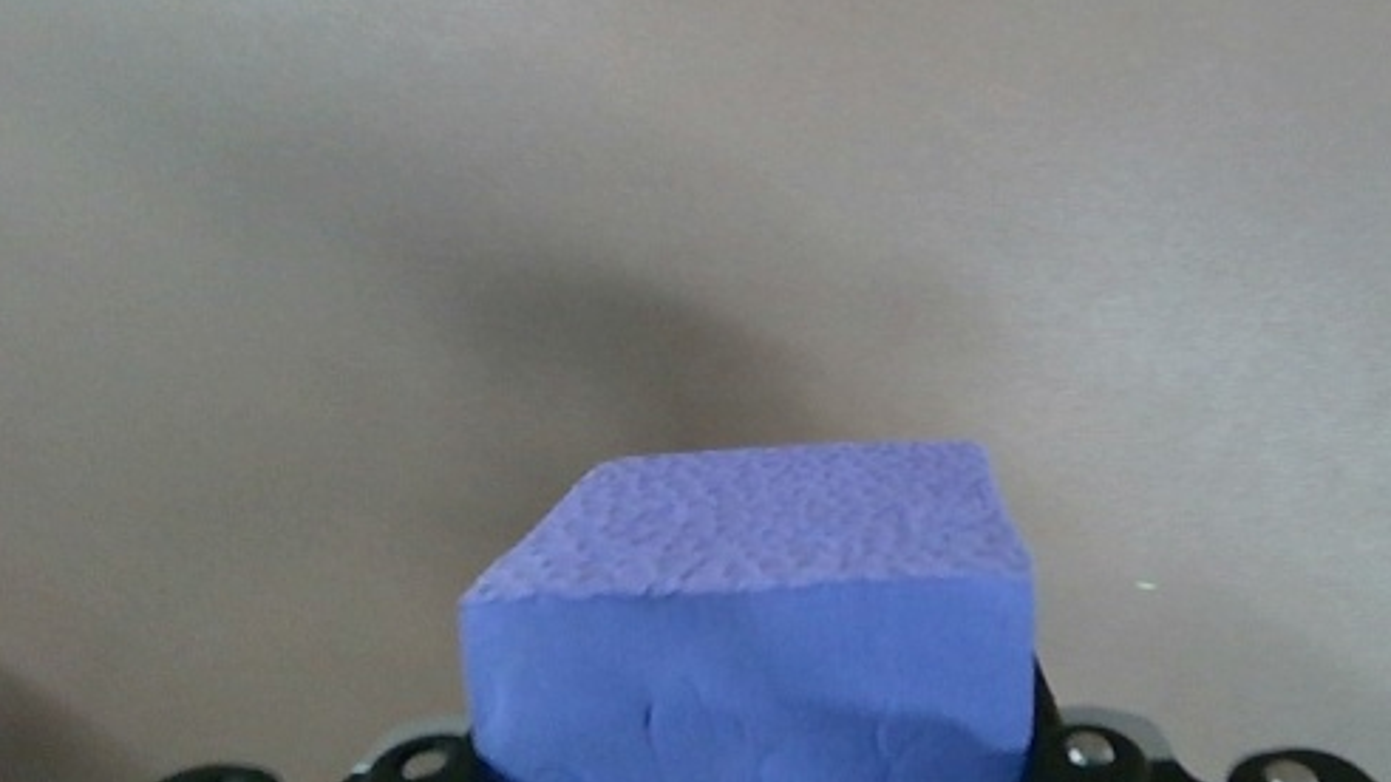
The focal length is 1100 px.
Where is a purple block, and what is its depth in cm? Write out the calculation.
Position in the image: (749, 664)
Endpoints: (468, 680), (1032, 680)
Size in the image = 1032 - 468 = 564 px
True size: about 5.6 cm
Depth = focal length * true size / size in the image = 1100 * 5.6 / 564 = 10.9 cm
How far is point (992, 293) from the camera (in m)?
0.284
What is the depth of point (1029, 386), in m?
0.282
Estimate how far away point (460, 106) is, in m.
0.295
